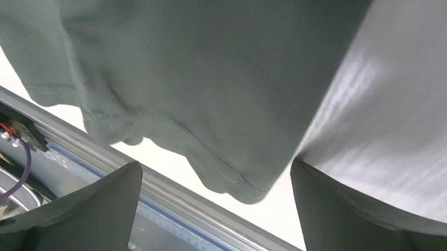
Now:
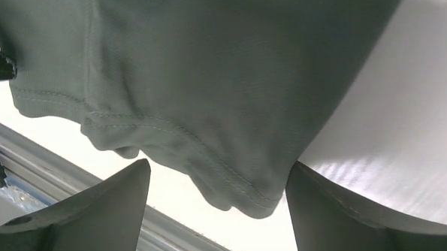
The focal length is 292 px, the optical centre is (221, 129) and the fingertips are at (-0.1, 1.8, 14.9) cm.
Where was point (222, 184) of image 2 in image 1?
[214, 174]
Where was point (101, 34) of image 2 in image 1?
[76, 52]
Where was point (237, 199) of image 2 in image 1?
[229, 187]
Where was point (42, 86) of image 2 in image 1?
[49, 81]
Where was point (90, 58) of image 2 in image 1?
[73, 72]
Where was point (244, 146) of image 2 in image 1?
[232, 140]
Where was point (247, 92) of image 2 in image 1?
[226, 92]
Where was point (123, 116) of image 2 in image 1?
[117, 116]
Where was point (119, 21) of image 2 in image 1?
[90, 38]
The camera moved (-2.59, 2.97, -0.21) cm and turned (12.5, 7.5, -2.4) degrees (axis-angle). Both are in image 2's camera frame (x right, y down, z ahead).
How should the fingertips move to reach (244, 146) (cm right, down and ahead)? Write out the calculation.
In image 1: (232, 140)
Lens distortion: small
Corrected for the turn = (232, 140) rotated by (-12.5, -7.5, 2.4) degrees = (191, 205)
Parallax in y = 205 - 146 = 59 px
Pixels from centre = 205 - 129 = 76 px
Depth = (focal length × move down - pixels from centre × move ahead) / parallax = (292 × 2.97 - 76 × (-0.21)) / 59 = (867.24 - (-15.96)) / 59 = 883.2 / 59 = 15.0 cm
Right of the camera = (x - centre x) × depth / focal length = (244 - 221) × 15.0 / 292 = 1.2 cm
Down from the camera = (y - centre y) × depth / focal length = (146 - 129) × 15.0 / 292 = 0.9 cm
From the fingertips = (right, down, depth) - fingertips = (1.2, 0.9, 15.0) - (-0.1, 1.8, 14.9) = (1.3, -0.9, 0.1) cm
Between the fingers? maybe
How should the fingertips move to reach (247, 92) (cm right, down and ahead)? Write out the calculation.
In image 1: (226, 92)
Lens distortion: small
Corrected for the turn = (226, 92) rotated by (-12.5, -7.5, 2.4) degrees = (188, 155)
Parallax in y = 155 - 92 = 63 px
Pixels from centre = 155 - 129 = 26 px
Depth = (focal length × move down - pixels from centre × move ahead) / parallax = (292 × 2.97 - 26 × (-0.21)) / 63 = (867.24 - (-5.46)) / 63 = 872.7 / 63 = 13.9 cm
Right of the camera = (x - centre x) × depth / focal length = (247 - 221) × 13.9 / 292 = 1.2 cm
Down from the camera = (y - centre y) × depth / focal length = (92 - 129) × 13.9 / 292 = -1.8 cm
From the fingertips = (right, down, depth) - fingertips = (1.2, -1.8, 13.9) - (-0.1, 1.8, 14.9) = (1.3, -3.6, -1.0) cm
Between the fingers? no
